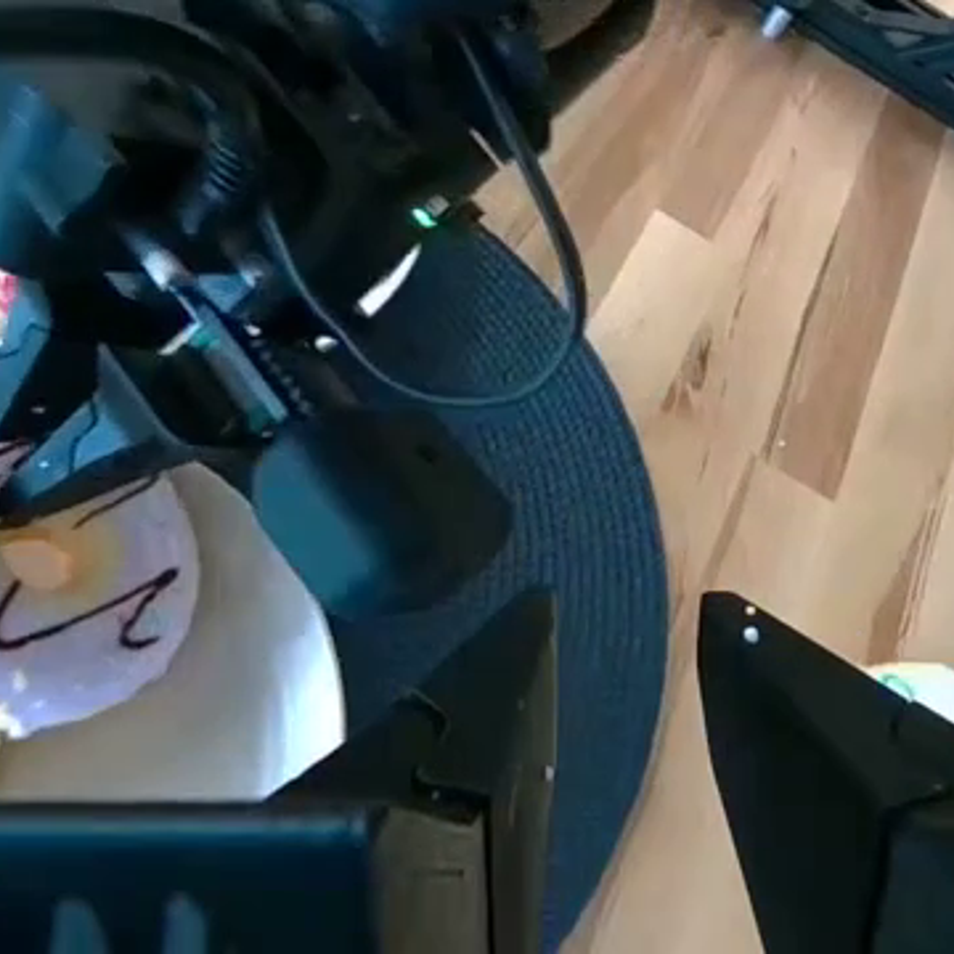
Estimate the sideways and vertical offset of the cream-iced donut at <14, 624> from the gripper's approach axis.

left: 14.5 centimeters, down: 4.7 centimeters

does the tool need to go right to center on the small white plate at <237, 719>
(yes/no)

no

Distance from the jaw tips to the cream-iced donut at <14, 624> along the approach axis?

8.6 centimeters

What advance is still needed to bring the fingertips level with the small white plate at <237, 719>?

11.6 centimeters

